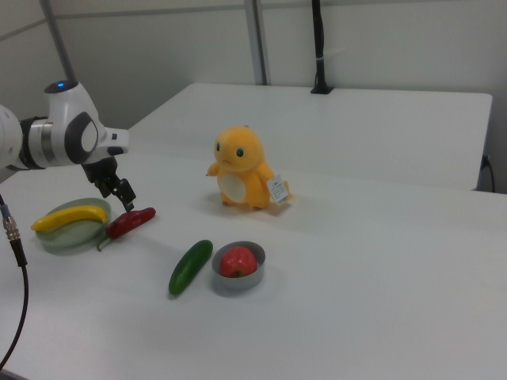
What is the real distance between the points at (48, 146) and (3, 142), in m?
0.218
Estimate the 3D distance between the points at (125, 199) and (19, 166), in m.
0.250
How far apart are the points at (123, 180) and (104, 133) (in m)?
0.121
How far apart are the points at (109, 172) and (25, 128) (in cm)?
22.3
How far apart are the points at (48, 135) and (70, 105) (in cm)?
7.7
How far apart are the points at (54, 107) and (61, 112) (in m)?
0.020
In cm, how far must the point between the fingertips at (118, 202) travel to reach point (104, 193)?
4.5
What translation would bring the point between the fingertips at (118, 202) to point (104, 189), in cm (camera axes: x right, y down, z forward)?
-3.6, -3.2, 0.8
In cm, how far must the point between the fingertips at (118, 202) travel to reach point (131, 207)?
5.6
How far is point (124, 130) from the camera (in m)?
1.092
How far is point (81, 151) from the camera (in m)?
0.939
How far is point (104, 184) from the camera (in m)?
1.132
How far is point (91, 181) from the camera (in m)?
1.203
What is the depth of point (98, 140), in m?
1.039
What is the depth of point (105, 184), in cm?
113.1
